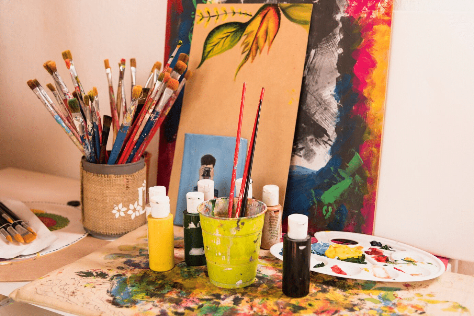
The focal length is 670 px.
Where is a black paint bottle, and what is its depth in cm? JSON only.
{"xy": [296, 257], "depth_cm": 89.2}
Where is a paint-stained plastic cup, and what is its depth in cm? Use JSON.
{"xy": [232, 242], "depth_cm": 90.9}
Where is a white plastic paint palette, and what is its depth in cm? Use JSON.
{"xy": [373, 258], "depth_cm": 99.3}
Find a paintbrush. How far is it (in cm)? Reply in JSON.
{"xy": [236, 151], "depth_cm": 93.5}
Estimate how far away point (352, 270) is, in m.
0.96
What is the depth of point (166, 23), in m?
1.22
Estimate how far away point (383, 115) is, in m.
1.03
